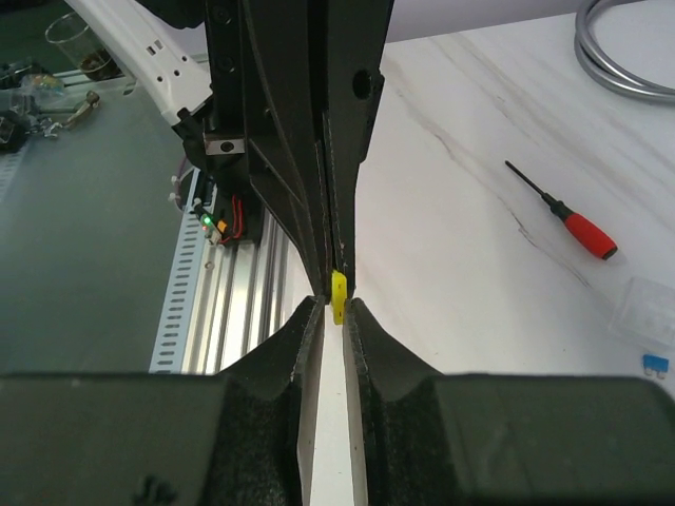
closer one? the spot at 654,252 / the spot at 219,183 The spot at 654,252
Tell me: the spot at 405,274 or the spot at 506,123, which is nearer the camera? The spot at 405,274
Where along the depth axis is the spot at 417,440, counting from the camera? 0.044 metres
Estimate how far from the lens the spot at 625,187 is. 0.472 metres
